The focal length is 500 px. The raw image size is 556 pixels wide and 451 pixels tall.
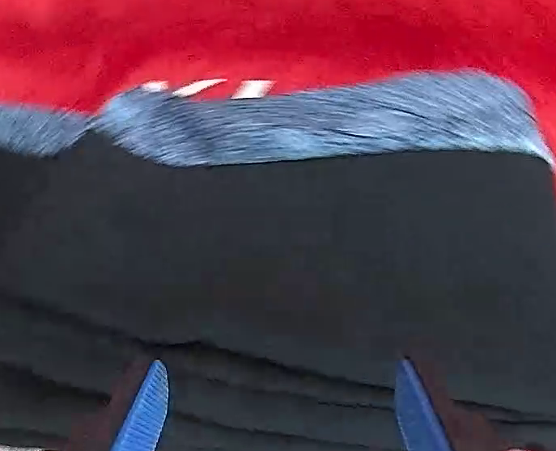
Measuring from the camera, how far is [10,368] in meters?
0.198

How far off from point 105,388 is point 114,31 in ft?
0.806

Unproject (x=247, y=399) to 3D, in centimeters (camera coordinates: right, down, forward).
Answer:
(-1.1, 6.4, 17.4)

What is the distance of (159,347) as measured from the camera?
18.5 centimetres

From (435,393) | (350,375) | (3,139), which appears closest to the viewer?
(435,393)

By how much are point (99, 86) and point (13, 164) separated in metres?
0.089

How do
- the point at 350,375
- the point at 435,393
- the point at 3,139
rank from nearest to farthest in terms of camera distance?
the point at 435,393 < the point at 350,375 < the point at 3,139

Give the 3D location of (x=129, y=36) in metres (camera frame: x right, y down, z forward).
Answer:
(-0.104, -0.132, 0.319)

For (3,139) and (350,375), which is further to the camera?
(3,139)

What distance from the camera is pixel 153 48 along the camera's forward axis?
12.71 inches

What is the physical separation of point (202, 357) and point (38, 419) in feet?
0.271

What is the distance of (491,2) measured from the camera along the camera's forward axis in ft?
0.750

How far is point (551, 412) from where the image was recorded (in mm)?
156

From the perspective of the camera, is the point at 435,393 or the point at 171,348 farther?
the point at 171,348

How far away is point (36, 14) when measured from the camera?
30.6cm

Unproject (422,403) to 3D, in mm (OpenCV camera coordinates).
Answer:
(31, 38, 98)

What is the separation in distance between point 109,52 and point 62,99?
0.052 metres

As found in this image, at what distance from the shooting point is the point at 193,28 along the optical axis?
1.002 feet

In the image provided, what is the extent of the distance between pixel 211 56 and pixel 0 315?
20.8 cm

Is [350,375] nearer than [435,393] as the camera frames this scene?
No

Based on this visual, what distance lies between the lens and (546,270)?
183 millimetres

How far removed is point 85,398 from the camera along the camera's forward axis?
0.187 m

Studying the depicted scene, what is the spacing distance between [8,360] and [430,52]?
0.277 m
